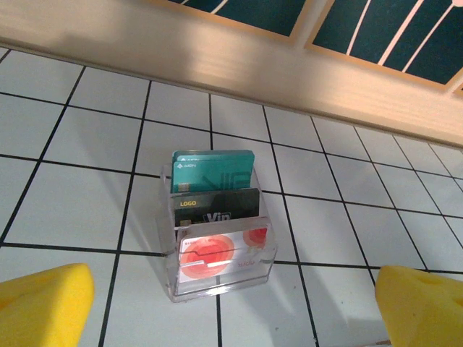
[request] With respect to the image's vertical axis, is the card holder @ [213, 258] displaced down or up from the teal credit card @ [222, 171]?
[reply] down
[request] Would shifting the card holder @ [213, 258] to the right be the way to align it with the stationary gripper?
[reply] Yep
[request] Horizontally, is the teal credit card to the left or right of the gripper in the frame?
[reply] left
